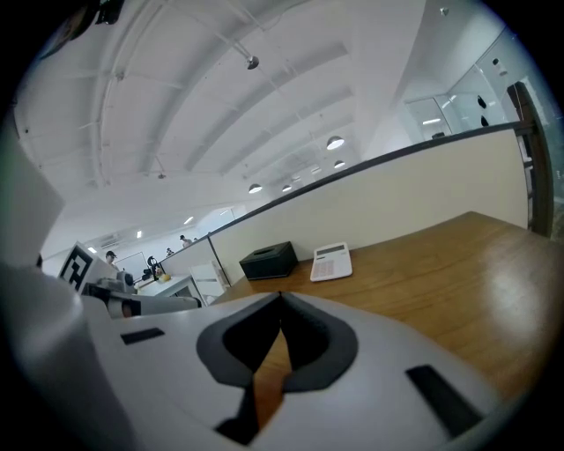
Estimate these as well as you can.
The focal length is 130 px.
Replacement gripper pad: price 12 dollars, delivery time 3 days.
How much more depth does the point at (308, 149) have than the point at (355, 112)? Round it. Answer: Something like 152 cm.
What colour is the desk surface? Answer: The desk surface is brown.
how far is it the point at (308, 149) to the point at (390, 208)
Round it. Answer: Around 476 cm.
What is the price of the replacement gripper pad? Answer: 12 dollars.
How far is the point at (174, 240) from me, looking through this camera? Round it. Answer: Roughly 423 cm from the viewpoint.
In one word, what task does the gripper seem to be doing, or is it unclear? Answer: Unclear.
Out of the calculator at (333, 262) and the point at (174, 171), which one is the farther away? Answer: That's the point at (174, 171).
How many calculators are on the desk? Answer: Just one.
